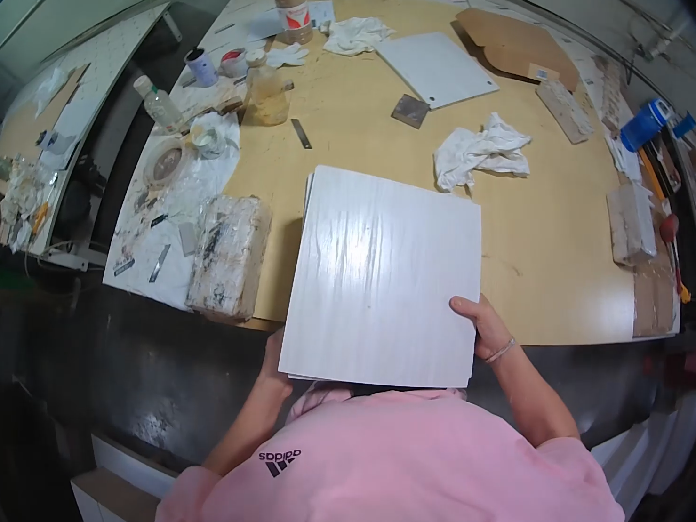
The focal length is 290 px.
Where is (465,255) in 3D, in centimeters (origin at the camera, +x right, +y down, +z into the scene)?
(17.7, -0.8, 40.9)

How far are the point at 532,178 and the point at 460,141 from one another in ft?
0.720

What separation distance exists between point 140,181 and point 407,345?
2.476 feet

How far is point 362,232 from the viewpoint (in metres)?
0.386

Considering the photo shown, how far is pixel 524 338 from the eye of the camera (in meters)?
0.551

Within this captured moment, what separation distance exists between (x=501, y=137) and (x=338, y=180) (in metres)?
0.434

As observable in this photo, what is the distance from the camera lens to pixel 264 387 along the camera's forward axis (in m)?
0.368

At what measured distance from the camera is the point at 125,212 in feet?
1.940

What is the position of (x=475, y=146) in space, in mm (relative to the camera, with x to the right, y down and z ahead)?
(278, -239, 542)

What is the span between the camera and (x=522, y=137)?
22.45 inches

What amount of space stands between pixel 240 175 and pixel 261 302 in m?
0.296

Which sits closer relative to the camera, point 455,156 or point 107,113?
point 455,156

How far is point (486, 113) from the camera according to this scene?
2.022 feet

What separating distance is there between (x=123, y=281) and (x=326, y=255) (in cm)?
55.6

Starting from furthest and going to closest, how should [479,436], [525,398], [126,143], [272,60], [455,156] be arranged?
[126,143], [272,60], [455,156], [525,398], [479,436]

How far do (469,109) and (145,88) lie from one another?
79.9 cm

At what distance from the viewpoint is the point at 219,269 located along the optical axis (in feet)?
1.439

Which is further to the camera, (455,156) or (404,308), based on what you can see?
(455,156)

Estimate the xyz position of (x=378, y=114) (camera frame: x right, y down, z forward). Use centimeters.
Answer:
(7.7, -33.8, 60.8)

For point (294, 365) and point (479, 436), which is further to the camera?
point (294, 365)

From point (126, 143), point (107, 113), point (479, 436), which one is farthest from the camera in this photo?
point (126, 143)

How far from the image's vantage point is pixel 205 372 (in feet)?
4.331

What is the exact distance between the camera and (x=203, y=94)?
2.183 ft
